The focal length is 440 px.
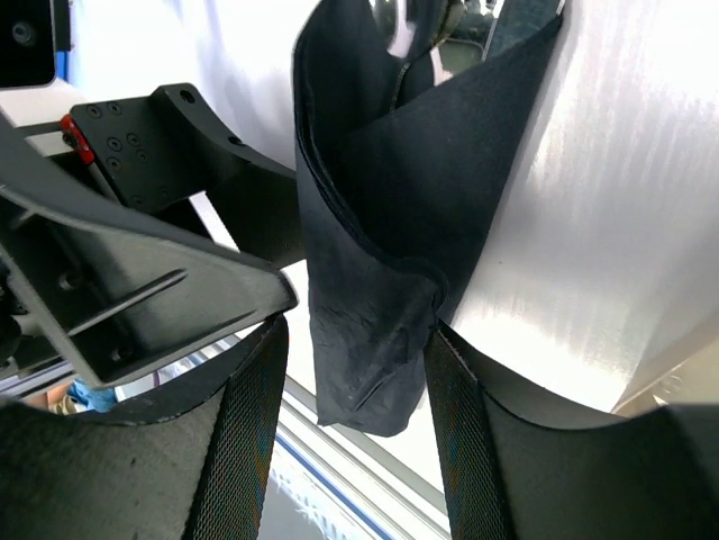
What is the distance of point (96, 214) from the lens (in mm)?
128

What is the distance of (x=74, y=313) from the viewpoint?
5.58 inches

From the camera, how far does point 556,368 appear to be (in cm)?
15.1

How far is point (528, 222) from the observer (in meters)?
0.139

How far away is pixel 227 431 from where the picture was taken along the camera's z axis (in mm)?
82

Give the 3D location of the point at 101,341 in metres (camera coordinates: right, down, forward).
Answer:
(-0.088, 0.024, 0.148)

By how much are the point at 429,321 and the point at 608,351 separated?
0.056 m

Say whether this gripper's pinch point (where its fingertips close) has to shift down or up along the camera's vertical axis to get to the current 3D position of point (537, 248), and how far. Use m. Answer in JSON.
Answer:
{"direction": "up", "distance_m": 0.025}

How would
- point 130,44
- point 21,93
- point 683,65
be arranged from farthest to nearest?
point 130,44 → point 21,93 → point 683,65

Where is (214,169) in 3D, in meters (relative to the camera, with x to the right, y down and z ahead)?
(-0.064, -0.043, 0.190)

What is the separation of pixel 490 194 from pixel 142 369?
0.127 metres

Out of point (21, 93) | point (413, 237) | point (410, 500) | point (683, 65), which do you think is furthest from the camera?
point (410, 500)

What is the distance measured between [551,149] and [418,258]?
5.4 cm

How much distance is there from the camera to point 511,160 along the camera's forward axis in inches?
5.19

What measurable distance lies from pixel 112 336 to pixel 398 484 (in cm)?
17.6

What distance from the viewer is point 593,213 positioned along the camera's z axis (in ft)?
0.406

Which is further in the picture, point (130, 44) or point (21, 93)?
point (130, 44)

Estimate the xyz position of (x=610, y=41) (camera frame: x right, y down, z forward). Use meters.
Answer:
(0.061, -0.056, 0.106)

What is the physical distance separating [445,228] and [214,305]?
0.259ft

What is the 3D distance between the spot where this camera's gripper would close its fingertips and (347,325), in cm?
0.3

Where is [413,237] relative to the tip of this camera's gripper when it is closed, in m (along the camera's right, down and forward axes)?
(0.021, -0.029, 0.007)

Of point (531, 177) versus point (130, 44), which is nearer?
point (531, 177)

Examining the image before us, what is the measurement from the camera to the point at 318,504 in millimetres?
338

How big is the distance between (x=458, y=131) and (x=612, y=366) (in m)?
0.087

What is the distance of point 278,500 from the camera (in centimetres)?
40.1

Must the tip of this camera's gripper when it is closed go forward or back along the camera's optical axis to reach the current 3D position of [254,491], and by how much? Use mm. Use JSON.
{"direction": "back", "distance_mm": 46}
